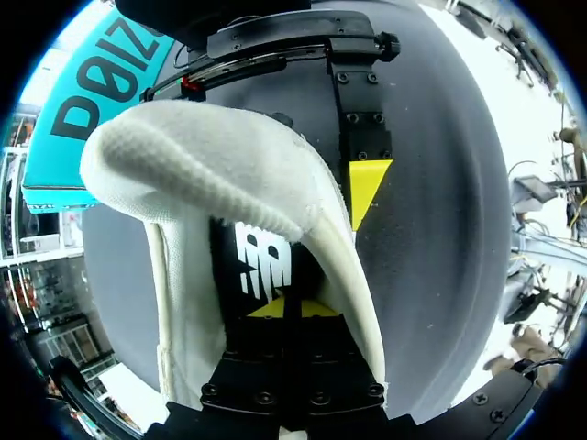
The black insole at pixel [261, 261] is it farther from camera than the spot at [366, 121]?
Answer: yes
